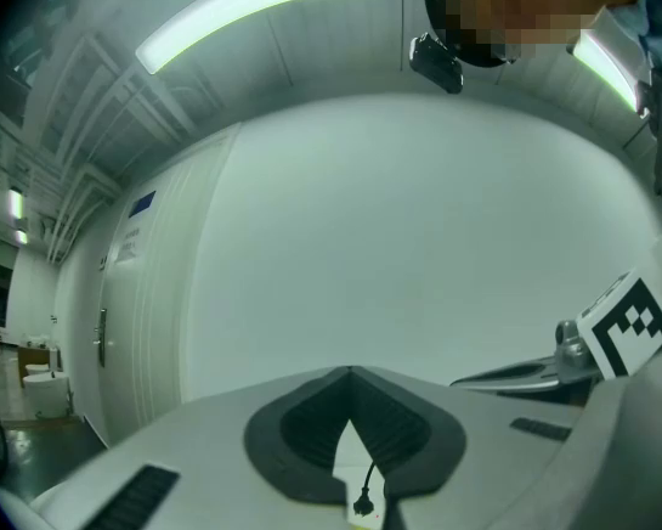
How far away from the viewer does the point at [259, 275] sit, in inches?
18.7 inches
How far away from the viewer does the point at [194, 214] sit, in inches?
24.0 inches
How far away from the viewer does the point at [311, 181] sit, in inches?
21.3 inches
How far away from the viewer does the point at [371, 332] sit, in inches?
14.9 inches
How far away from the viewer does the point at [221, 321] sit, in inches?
18.0 inches
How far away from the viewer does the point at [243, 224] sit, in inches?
21.3 inches
